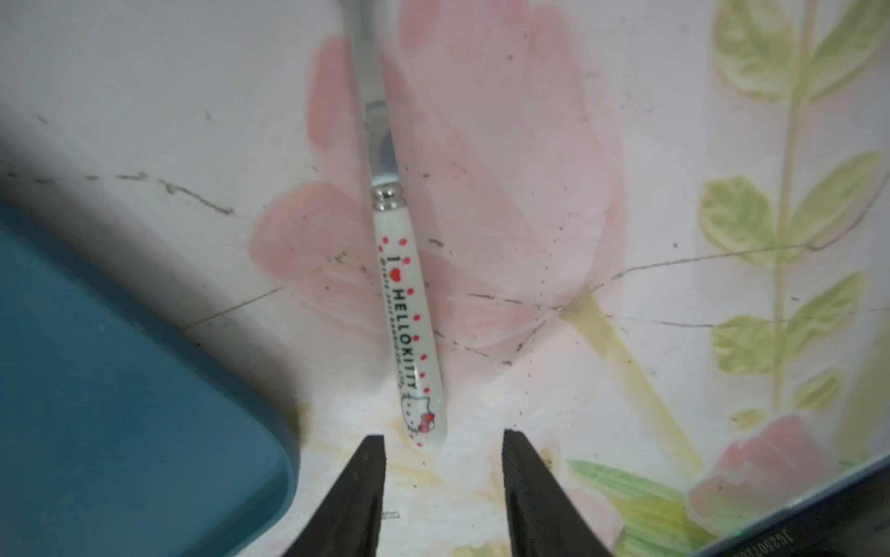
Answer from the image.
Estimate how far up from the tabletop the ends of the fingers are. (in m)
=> 0.02 m
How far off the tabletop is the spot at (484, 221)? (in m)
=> 0.00 m
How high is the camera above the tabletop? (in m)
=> 0.09 m
